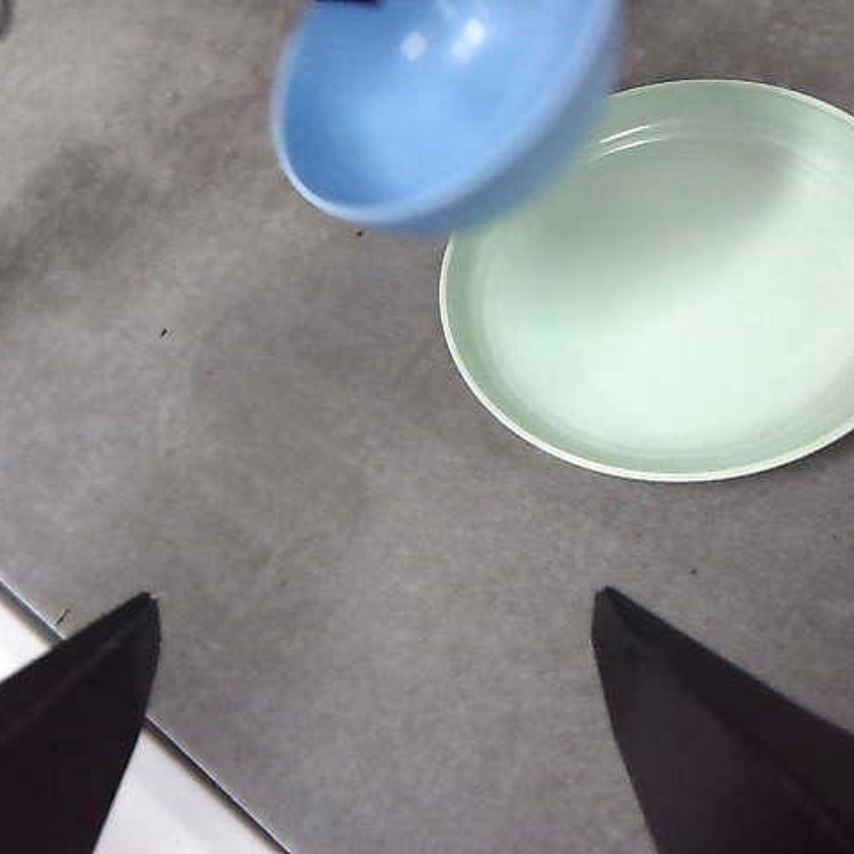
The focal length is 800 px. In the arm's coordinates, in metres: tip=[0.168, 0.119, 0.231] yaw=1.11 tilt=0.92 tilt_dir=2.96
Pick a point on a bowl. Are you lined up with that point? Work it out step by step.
Bowl: pixel (440, 109)
Where the gripper would land if lowered vertically: (564, 765)
Offset right in the picture ≈ -0.020 m
Offset up in the picture ≈ 0.279 m
Picture right, in the arm's axes = (cos(yaw), sin(yaw)) = (cos(1.11), sin(1.11)) = (0.445, 0.896)
Picture up, in the arm's axes = (-sin(yaw), cos(yaw)) = (-0.896, 0.445)
Move = offset right × picture right + offset up × picture up = -0.020 × (0.445, 0.896) + 0.279 × (-0.896, 0.445) = (-0.259, 0.106) m
Target = tip + move = (0.168, 0.119) + (-0.259, 0.106) = (-0.091, 0.225) m
Length of the move = √((-0.259)² + 0.106²) = 0.280 m
Lined up (within 0.02 m)? 0.280 ≥ 0.02, so no
